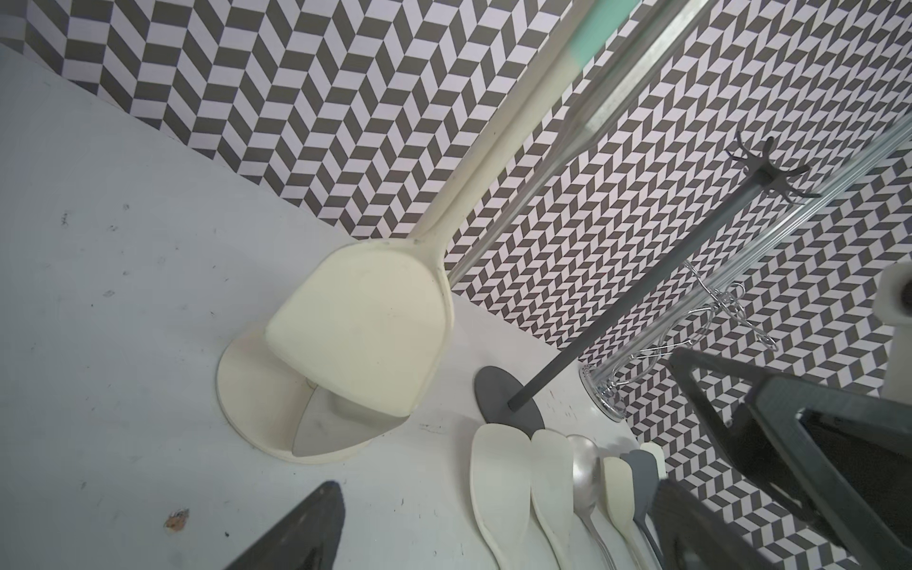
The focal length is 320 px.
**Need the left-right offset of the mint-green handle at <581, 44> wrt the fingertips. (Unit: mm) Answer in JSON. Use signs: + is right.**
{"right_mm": 41}

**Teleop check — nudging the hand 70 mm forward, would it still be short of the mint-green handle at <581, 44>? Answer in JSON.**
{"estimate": true}

